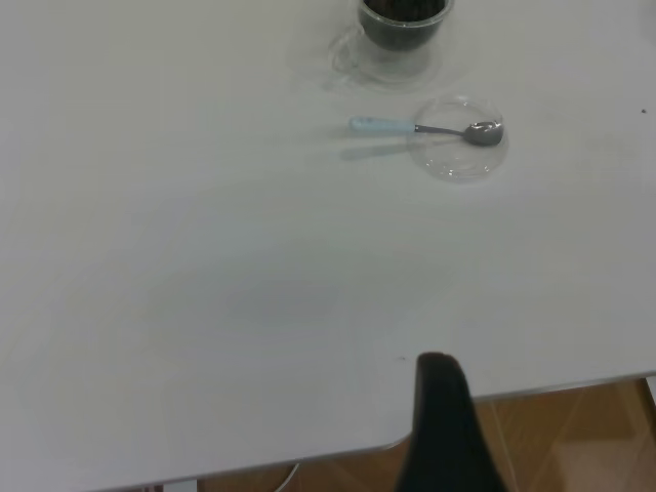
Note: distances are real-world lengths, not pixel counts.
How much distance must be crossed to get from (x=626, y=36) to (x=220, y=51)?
392 millimetres

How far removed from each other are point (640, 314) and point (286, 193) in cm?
29.7

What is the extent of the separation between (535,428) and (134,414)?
970 mm

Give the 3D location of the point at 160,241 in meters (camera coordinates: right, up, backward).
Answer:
(-0.140, 0.010, -0.505)

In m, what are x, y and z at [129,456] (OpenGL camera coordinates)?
(-0.141, -0.140, -0.436)

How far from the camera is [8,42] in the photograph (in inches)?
22.93

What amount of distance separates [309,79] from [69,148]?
0.218 meters

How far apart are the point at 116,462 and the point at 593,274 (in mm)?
386

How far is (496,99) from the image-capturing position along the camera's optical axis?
57.8 cm

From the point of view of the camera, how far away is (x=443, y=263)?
506 mm

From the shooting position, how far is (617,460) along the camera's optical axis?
1.210 m

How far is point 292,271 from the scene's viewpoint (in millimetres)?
498

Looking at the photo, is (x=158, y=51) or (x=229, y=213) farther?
(x=158, y=51)

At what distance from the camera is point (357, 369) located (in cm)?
46.7

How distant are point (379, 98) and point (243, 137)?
0.424 ft

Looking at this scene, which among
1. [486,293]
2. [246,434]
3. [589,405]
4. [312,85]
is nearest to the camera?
[246,434]

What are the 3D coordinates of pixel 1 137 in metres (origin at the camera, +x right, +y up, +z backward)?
(-0.283, 0.098, -0.538)

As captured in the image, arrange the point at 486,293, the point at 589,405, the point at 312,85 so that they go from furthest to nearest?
the point at 589,405
the point at 312,85
the point at 486,293

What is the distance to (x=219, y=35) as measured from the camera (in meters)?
0.597

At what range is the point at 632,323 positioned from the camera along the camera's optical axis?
490 mm

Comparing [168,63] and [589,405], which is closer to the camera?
[168,63]

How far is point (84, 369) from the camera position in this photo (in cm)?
45.9

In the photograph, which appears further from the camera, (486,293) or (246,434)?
(486,293)
